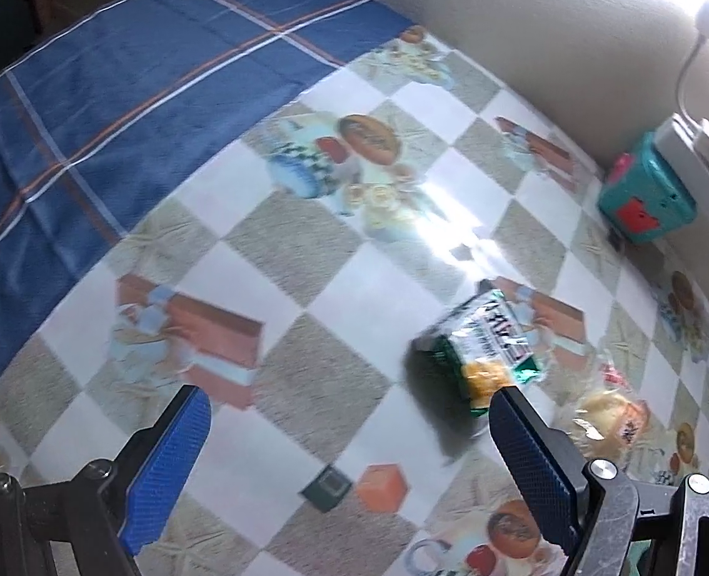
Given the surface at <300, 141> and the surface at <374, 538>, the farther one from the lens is the surface at <300, 141>.
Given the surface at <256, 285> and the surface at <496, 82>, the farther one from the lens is the surface at <496, 82>.
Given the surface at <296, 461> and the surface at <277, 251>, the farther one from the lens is the surface at <277, 251>.
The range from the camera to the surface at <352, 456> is 7.9 inches.
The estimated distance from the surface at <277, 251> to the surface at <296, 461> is 4.9 inches.
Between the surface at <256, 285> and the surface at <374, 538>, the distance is 6.5 inches.
